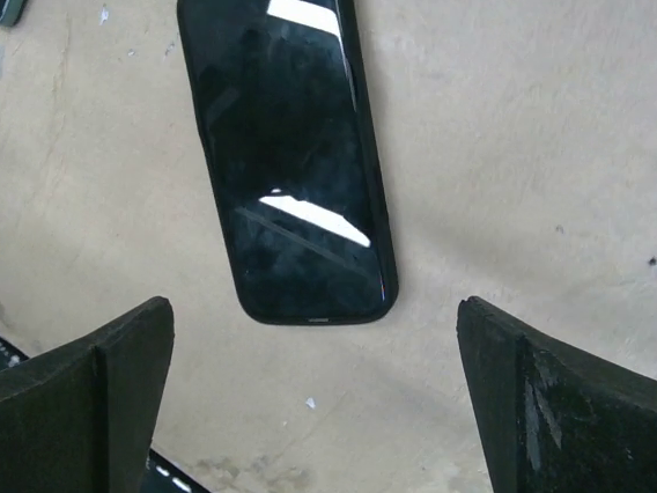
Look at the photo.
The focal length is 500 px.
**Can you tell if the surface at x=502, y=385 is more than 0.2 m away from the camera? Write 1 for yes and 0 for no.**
0

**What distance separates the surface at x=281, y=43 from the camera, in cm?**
19.4 cm.

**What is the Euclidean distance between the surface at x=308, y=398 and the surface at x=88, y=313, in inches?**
5.7 in.

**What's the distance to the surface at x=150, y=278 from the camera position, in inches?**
10.5 in.

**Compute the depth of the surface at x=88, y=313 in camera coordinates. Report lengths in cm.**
29.4 cm.

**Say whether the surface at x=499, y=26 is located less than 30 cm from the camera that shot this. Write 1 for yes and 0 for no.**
1

